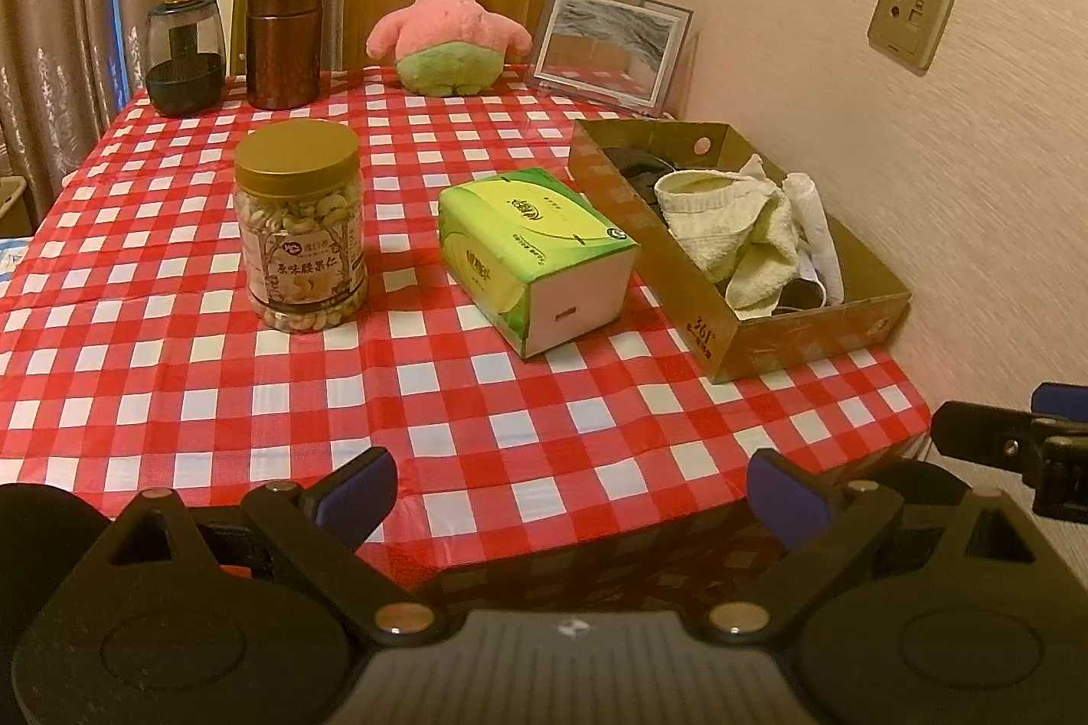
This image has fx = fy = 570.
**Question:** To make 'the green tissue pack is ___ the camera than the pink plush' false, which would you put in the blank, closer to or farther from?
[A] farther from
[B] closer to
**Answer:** A

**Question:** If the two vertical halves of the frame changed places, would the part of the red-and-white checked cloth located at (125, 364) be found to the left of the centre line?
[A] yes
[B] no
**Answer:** B

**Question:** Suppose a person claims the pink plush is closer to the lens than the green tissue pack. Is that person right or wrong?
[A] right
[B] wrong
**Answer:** B

